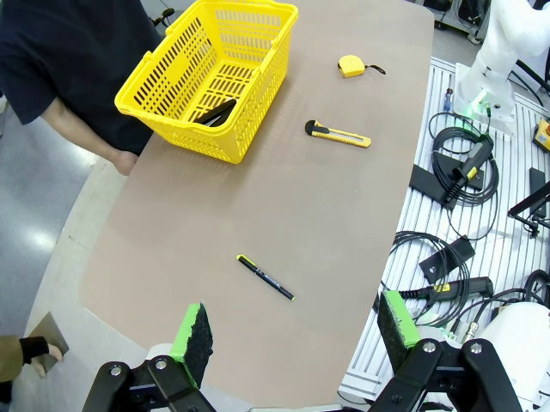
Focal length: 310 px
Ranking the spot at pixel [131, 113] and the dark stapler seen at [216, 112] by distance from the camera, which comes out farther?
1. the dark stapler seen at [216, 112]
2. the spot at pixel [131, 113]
1

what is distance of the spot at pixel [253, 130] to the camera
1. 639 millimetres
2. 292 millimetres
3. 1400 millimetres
1

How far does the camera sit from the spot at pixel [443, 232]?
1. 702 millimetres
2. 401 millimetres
1

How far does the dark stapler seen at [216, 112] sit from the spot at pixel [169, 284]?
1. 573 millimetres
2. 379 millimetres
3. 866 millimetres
2

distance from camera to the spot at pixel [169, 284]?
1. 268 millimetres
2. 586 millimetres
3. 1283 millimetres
2

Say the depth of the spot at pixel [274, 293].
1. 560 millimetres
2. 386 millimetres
1

